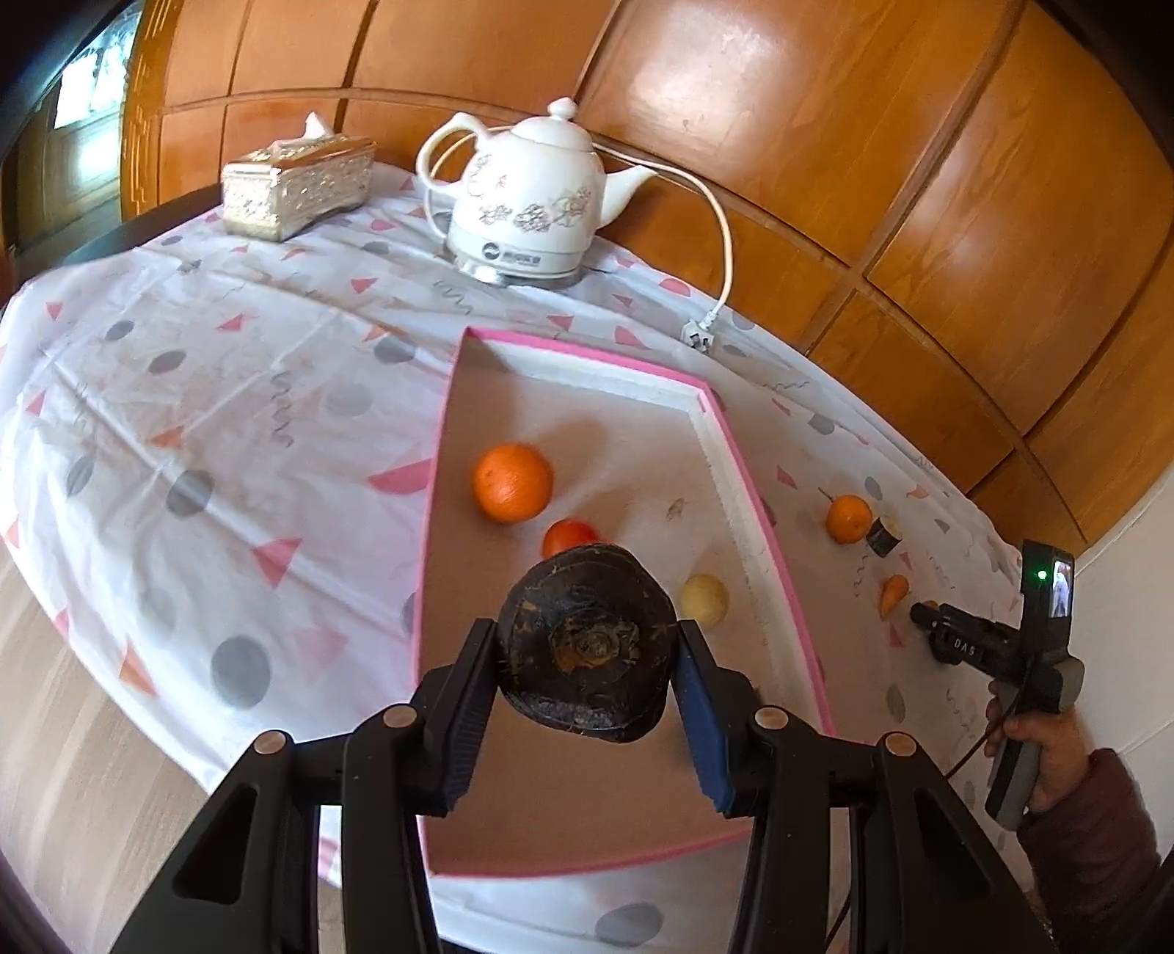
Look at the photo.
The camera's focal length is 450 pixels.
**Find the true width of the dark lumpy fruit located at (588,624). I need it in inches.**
1.6 inches.

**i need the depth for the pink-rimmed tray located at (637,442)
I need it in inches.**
11.8 inches.

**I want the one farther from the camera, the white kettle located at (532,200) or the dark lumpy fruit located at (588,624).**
The white kettle.

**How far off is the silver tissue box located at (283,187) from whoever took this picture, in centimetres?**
29.4 centimetres.

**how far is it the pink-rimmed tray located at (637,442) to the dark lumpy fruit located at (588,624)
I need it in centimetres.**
21.7 centimetres.

